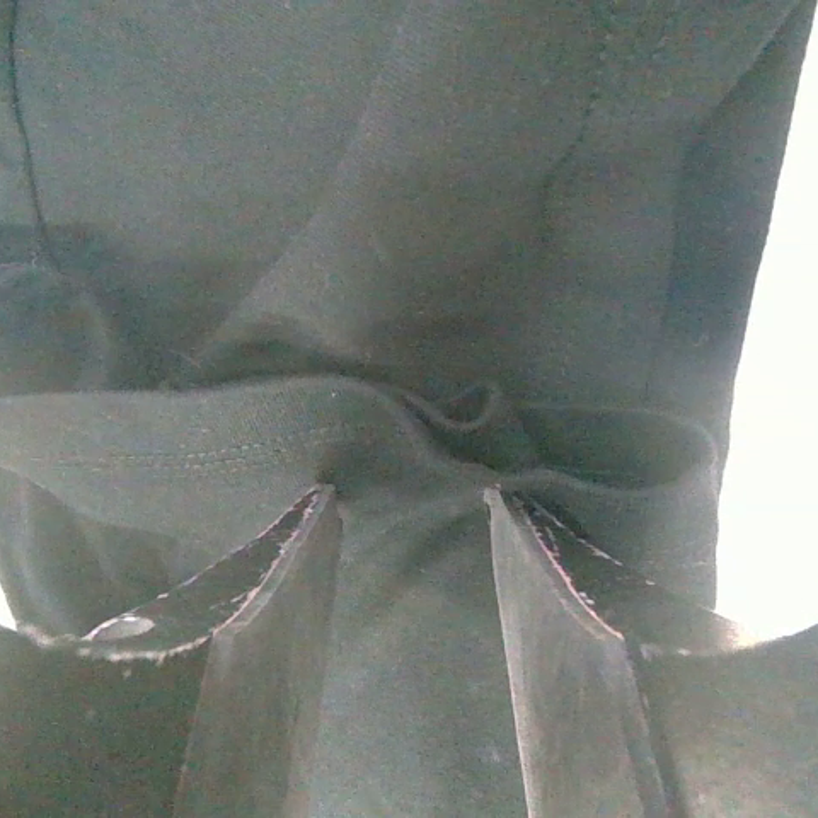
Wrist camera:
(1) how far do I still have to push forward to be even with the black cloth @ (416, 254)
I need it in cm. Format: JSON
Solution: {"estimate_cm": 1.6}
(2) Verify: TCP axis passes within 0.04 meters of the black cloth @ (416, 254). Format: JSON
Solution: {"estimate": false}
